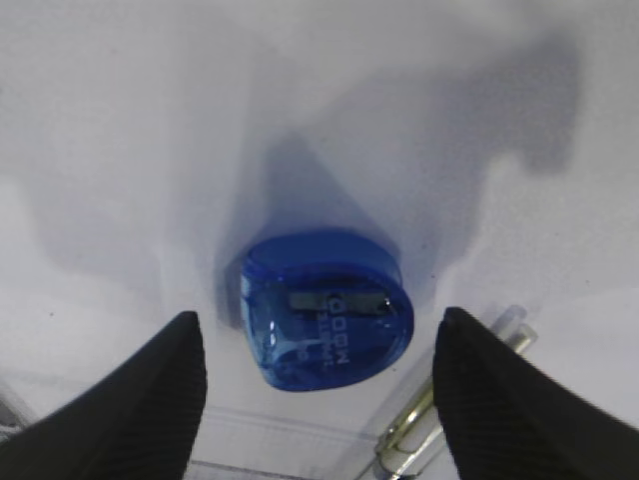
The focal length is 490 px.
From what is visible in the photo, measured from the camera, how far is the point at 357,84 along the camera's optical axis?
0.107 meters

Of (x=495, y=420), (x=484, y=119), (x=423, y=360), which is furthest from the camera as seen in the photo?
(x=423, y=360)

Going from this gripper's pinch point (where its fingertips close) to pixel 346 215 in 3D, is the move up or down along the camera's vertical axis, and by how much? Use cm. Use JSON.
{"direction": "up", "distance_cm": 2.7}

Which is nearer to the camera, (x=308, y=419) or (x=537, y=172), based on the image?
(x=537, y=172)

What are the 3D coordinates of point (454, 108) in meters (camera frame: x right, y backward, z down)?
(0.030, -0.110, -0.025)

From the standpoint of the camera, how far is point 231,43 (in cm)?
10.3

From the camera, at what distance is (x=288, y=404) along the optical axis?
146mm

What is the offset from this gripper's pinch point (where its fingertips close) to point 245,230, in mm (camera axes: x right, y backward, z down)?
(-18, 0, -23)

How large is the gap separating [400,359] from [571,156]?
0.070 m

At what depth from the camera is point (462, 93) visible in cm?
10.9

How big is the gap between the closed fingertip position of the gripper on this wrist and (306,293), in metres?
0.015

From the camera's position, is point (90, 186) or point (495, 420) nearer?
point (495, 420)

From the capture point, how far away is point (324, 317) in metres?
0.112

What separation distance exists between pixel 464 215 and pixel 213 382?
84mm

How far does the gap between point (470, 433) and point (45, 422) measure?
7.5cm

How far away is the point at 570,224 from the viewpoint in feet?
0.404

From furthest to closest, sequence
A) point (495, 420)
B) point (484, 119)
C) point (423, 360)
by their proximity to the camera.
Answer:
point (423, 360) → point (484, 119) → point (495, 420)

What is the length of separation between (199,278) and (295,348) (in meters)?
0.032

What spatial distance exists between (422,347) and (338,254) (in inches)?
1.82

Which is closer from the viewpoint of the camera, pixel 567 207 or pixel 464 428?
pixel 464 428

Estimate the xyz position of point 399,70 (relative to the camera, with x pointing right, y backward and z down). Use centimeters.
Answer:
(1.7, -10.6, -3.3)

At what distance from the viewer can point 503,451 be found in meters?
0.082

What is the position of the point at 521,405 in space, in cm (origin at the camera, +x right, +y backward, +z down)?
(3.1, -7.7, 2.9)

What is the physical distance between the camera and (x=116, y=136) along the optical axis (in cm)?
11.1

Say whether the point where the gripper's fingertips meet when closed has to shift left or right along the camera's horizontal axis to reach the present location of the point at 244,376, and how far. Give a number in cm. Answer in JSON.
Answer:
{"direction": "left", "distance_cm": 2.1}

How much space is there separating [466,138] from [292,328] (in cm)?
5.9

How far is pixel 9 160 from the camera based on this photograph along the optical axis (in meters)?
0.112
